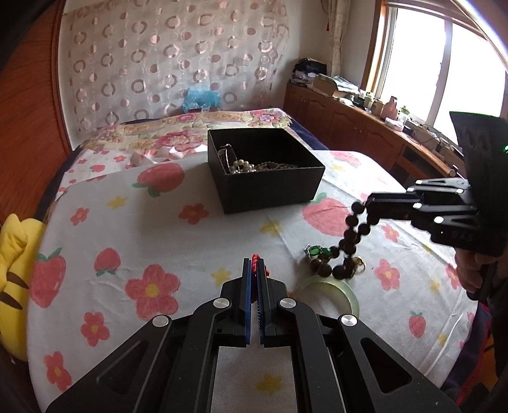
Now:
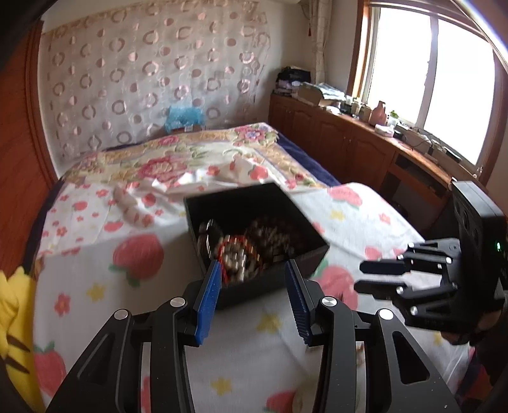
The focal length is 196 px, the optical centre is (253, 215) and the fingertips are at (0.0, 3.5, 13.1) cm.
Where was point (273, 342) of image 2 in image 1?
[274, 242]
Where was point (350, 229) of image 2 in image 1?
[348, 178]
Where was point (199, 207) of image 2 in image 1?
[221, 137]
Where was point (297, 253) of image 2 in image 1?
[300, 167]
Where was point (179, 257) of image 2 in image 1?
[197, 178]
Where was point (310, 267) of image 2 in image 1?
[310, 181]
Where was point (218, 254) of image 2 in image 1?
[233, 169]
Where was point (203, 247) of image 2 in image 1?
[222, 156]
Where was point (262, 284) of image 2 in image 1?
[267, 188]
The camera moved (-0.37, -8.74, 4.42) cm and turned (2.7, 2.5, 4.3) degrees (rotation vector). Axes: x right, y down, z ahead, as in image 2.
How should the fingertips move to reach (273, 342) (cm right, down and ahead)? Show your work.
Match in image 1: (274, 242)
Lens distortion: too large to triangulate
Depth by eye ≈ 16.3 cm
Right of the camera ≈ 1.9 cm
Down from the camera ≈ 12.5 cm
Offset = (right, down, depth) - fingertips = (1.9, 12.5, 16.3) - (0.0, 3.5, 13.1) = (1.9, 9.0, 3.2) cm
Would the fingertips close on that exact spot? no
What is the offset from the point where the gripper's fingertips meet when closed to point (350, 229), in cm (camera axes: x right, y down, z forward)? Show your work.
Match in image 1: (348, 178)
Lens distortion: too large to triangulate
Depth by eye ≈ 29.4 cm
Right of the camera ≈ 15.9 cm
Down from the camera ≈ 2.2 cm
Offset = (right, down, depth) - fingertips = (15.9, 2.2, 29.4) - (0.0, 3.5, 13.1) = (15.9, -1.3, 16.3) cm
Would the fingertips close on that exact spot? no
